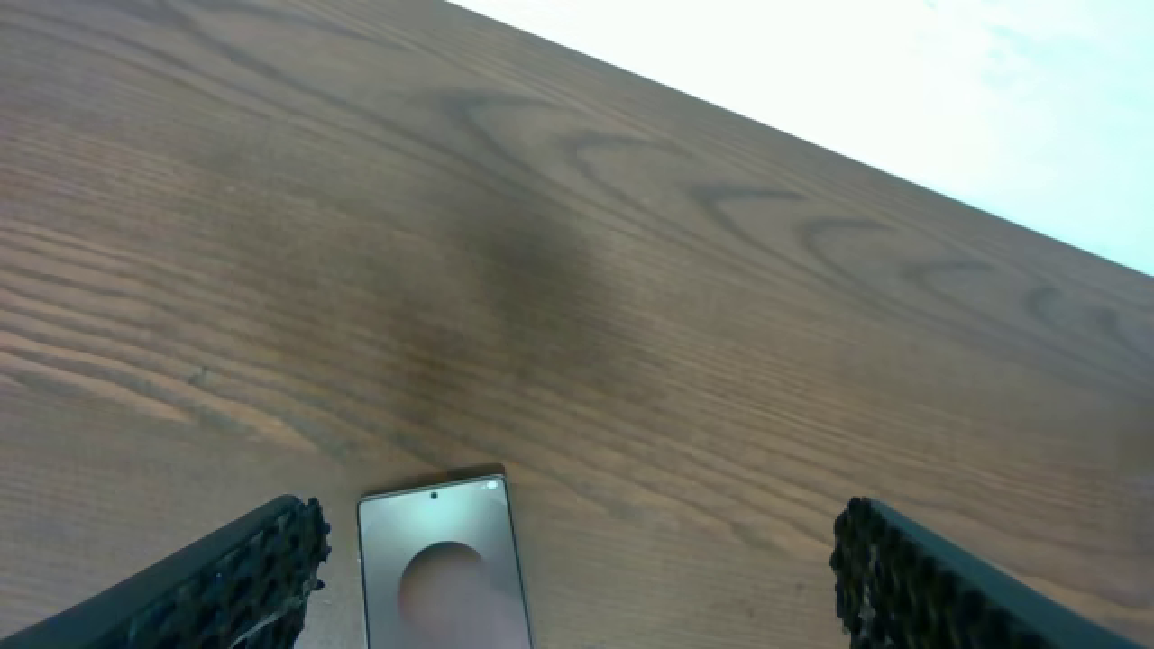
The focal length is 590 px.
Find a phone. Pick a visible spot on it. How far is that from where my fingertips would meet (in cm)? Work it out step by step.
Where the fingertips would meet: pixel (575, 532), depth ≈ 9.5 cm
Phone: pixel (439, 543), depth ≈ 29.2 cm
Ahead = object depth - fingertip depth = 29.2 - 9.5 = 19.7 cm
Right of the fingertips ≈ -7.0 cm
Down from the fingertips ≈ 7.5 cm
Total distance = sqrt(ahead^2 + right^2 + down^2) = sqrt(19.7^2 + (-7.0)^2 + 7.5^2) = 22.2 cm
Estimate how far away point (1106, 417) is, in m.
0.50
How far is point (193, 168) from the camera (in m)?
0.34
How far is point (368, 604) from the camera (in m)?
0.28
